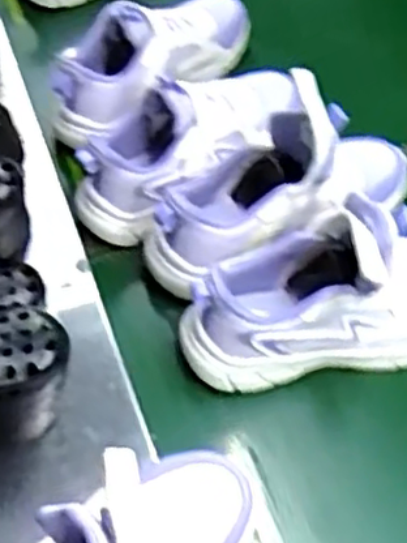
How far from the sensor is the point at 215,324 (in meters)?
0.654

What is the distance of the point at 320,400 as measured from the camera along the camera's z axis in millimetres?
707

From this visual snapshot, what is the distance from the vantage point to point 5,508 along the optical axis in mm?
626

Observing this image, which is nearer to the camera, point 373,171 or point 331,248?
point 331,248

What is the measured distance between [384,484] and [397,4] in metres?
0.698

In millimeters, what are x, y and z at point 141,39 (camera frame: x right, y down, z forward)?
(-59, -222, 792)

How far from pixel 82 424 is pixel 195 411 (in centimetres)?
9.5

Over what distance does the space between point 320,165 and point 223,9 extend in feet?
0.988

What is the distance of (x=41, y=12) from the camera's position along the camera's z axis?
0.972m

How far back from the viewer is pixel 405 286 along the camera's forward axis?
67.8cm

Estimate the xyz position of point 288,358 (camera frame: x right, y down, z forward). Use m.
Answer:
(0.067, 0.067, 0.684)

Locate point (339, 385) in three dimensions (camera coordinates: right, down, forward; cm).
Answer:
(11.0, 9.1, 71.1)

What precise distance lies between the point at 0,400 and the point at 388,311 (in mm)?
311

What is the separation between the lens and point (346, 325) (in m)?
0.679

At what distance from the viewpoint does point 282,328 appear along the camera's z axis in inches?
25.79

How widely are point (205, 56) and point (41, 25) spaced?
9.68 inches

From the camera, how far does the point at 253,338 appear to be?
65.8 centimetres

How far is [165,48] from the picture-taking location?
2.629 feet

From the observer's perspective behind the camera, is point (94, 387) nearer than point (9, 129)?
Yes

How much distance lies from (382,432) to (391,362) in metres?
0.057
